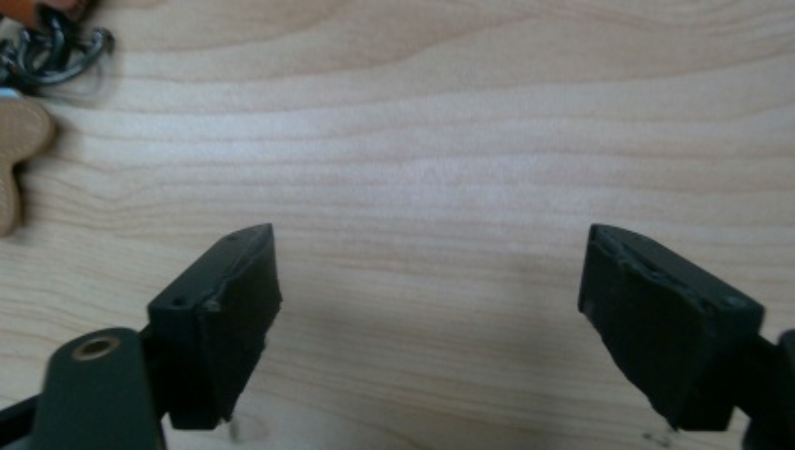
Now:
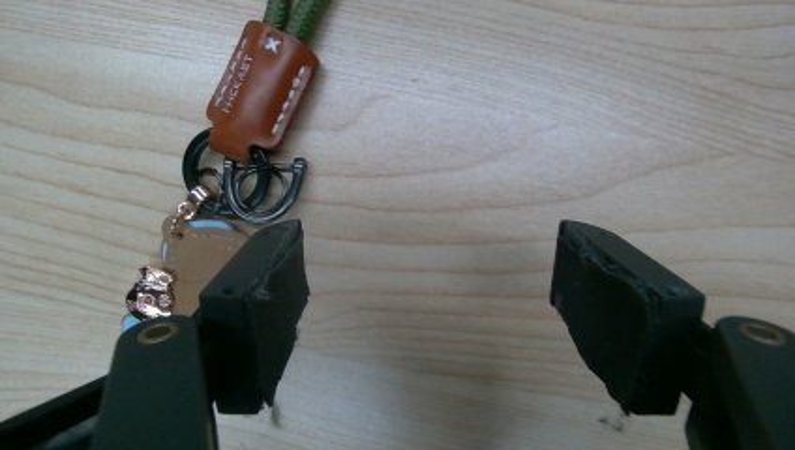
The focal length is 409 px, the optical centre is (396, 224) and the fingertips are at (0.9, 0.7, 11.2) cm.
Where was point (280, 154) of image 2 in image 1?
[85, 32]
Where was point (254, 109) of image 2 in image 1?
out of view
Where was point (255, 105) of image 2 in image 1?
out of view
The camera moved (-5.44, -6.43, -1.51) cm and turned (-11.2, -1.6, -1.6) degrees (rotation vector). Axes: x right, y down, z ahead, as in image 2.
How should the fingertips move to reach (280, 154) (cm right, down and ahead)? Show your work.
In image 1: (85, 32)
Lens distortion: small
Without the rotation = (85, 32) rotated by (11.2, 1.6, 1.6) degrees = (73, -81)
Disparity in y = -81 - 154 = -235 px
Pixels from centre = -81 - 224 = -305 px
Depth = (focal length * move down - pixels from centre * move ahead) / disparity = (409 * (-6.43) - (-305) * (-1.51)) / (-235) = (-2629.87 - 460.55) / (-235) = -3090.42 / (-235) = 13.2 cm
Right of the camera = (x - centre x) * depth / focal length = (280 - 396) * 13.2 / 409 = -3.7 cm
Down from the camera = (y - centre y) * depth / focal length = (154 - 224) * 13.2 / 409 = -2.3 cm
From the fingertips = (right, down, depth) - fingertips = (-3.7, -2.3, 13.2) - (0.9, 0.7, 11.2) = (-4.6, -3.0, 2.0) cm
Would the fingertips close on that exact spot? no
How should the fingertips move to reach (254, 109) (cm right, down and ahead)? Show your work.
In image 1: out of view, so can't triangulate
Depth: about 11.8 cm
Right of the camera = (x - centre x) * depth / focal length = (254 - 396) * 11.8 / 409 = -4.1 cm
Down from the camera = (y - centre y) * depth / focal length = (109 - 224) * 11.8 / 409 = -3.3 cm
From the fingertips = (right, down, depth) - fingertips = (-4.1, -3.3, 11.8) - (0.9, 0.7, 11.2) = (-5.0, -4.0, 0.6) cm
Would the fingertips close on that exact spot? no
